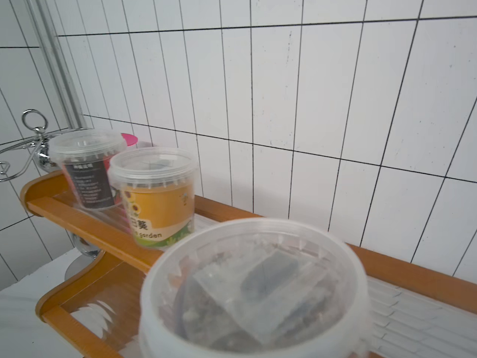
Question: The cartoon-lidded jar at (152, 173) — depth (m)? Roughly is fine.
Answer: The distance between the lens and the cartoon-lidded jar at (152, 173) is 0.18 metres.

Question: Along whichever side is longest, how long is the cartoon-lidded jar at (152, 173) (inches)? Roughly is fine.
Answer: The maximum extent of the cartoon-lidded jar at (152, 173) is roughly 3 inches.

